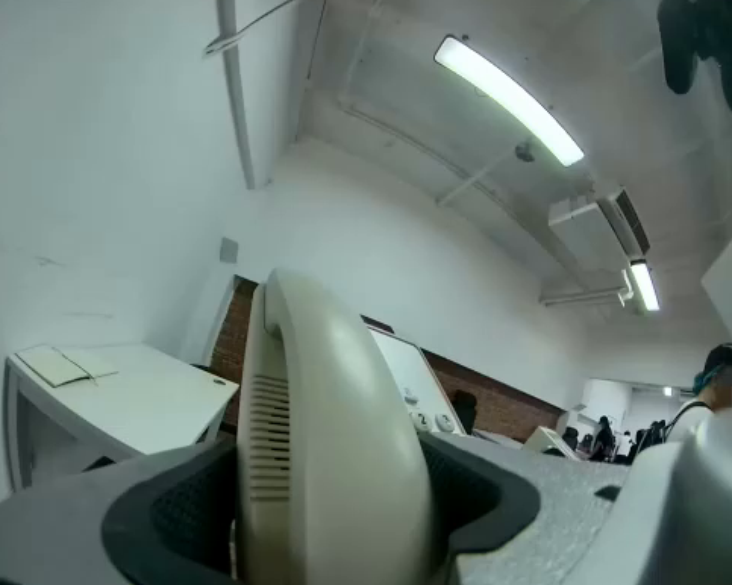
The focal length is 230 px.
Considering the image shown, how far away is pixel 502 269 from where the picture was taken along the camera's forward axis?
2.941 metres

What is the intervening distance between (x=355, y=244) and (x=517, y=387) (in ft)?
9.442

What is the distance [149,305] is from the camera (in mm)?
902

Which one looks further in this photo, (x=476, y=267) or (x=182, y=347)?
(x=476, y=267)

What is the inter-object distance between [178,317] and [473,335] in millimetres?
2923

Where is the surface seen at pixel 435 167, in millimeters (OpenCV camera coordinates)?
(748, -1310, 2311)

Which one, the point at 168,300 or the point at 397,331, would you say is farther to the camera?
the point at 397,331

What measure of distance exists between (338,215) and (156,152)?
170.5cm

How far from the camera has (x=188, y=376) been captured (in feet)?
2.738

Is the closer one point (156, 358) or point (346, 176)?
point (156, 358)

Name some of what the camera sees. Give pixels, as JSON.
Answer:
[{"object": "handset", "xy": [323, 503]}]

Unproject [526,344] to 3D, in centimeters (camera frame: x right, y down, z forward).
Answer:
(229.8, 66.2, 294.9)

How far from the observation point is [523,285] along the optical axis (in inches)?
120.97

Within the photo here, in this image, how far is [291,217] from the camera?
6.818 feet

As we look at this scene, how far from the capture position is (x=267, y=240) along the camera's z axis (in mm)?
1967

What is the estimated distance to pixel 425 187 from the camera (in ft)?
8.508

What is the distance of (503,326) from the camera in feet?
9.210

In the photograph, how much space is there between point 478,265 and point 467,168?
1.129m
